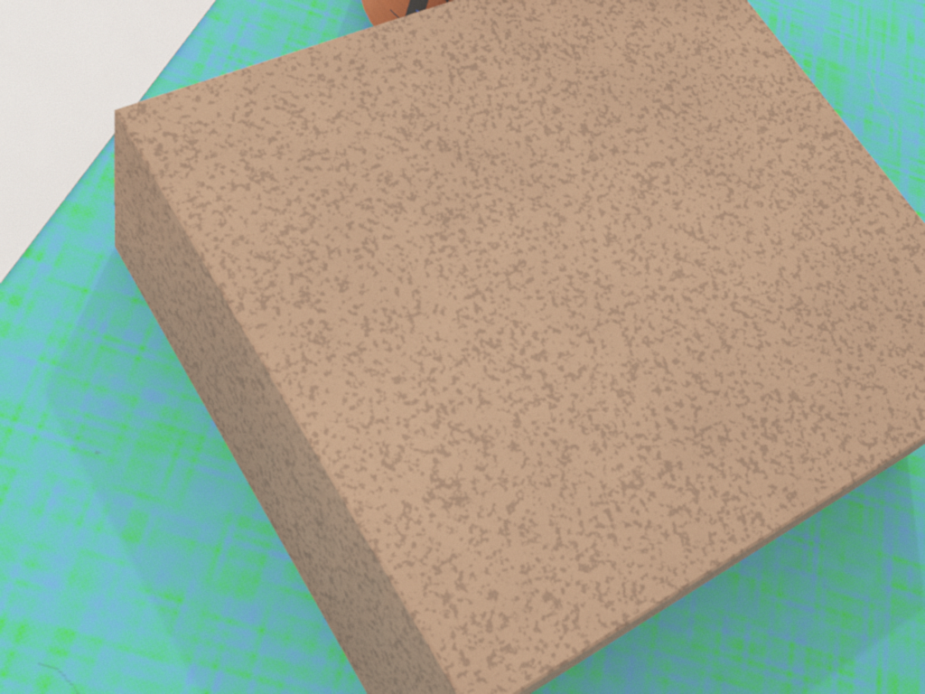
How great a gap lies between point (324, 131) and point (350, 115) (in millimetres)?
11

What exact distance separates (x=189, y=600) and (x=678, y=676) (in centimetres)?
15.8

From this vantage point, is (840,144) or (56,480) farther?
(840,144)

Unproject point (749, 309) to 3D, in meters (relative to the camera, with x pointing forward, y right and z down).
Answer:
(0.378, 0.087, -0.011)

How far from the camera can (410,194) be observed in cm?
36.7

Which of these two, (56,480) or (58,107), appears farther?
(58,107)

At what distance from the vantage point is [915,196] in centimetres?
52.4

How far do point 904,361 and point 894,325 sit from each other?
0.040 ft

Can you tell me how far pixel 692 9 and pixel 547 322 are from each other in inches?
5.62

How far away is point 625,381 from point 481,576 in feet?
0.24

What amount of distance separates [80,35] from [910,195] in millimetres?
340

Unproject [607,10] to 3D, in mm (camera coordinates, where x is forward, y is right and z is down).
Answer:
(421, 49, -114)

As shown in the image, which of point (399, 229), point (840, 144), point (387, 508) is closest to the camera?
point (387, 508)

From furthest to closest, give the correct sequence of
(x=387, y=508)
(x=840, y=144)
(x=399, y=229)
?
1. (x=840, y=144)
2. (x=399, y=229)
3. (x=387, y=508)

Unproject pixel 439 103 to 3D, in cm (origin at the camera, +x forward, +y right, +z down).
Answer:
(38.5, -0.7, -7.6)

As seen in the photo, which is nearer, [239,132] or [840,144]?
[239,132]

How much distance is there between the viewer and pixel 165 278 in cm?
38.2

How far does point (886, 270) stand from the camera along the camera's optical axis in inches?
15.70

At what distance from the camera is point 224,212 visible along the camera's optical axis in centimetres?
34.9

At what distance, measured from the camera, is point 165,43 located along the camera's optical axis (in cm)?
46.5

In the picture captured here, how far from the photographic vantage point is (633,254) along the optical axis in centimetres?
37.7

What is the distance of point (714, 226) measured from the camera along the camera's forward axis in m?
0.39

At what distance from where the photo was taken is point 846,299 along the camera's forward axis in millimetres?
389
